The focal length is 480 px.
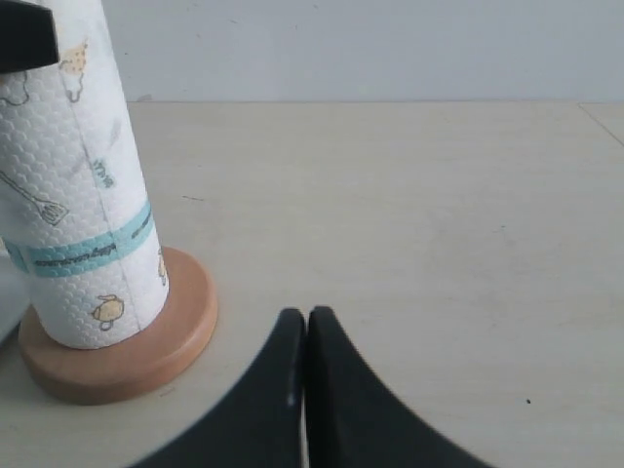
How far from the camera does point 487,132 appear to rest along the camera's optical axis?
0.58 meters

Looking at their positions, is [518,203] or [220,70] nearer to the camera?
[518,203]

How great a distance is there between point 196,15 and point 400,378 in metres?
0.50

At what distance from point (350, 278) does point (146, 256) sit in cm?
16.5

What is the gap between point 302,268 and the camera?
388 millimetres

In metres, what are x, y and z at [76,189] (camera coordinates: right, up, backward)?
(-0.107, 0.011, -0.221)

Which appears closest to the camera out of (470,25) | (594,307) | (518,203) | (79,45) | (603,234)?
(79,45)

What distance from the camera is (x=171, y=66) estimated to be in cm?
63.8

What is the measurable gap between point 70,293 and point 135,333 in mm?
71

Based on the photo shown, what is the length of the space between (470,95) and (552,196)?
0.759 feet

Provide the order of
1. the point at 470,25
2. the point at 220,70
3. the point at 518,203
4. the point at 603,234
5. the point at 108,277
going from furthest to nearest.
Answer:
the point at 220,70 → the point at 470,25 → the point at 518,203 → the point at 603,234 → the point at 108,277

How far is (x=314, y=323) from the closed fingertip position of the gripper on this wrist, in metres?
0.01

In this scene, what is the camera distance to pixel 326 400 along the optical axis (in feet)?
0.26

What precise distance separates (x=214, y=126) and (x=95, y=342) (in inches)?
14.35

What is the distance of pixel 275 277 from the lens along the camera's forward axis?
38.0 centimetres

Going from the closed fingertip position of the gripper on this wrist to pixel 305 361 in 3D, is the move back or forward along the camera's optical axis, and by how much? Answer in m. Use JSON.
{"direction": "back", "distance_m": 0.026}

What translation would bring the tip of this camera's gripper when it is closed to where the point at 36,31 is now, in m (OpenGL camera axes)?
(-0.100, 0.099, -0.058)

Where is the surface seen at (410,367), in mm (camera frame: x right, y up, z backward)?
(65, -99, -311)

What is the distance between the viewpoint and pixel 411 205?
18.08 inches

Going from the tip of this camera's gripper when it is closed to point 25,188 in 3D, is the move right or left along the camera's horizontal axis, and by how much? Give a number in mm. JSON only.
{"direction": "left", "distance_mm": 124}

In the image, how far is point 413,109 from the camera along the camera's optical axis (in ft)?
2.10

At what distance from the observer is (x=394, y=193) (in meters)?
0.47

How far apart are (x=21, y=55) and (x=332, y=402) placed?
0.17m

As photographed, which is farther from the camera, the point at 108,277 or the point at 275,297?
the point at 275,297

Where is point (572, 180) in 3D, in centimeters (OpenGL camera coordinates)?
(26.5, 3.3, -48.9)

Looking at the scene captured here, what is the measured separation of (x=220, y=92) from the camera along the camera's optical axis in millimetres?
657

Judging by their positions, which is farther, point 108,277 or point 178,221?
point 178,221
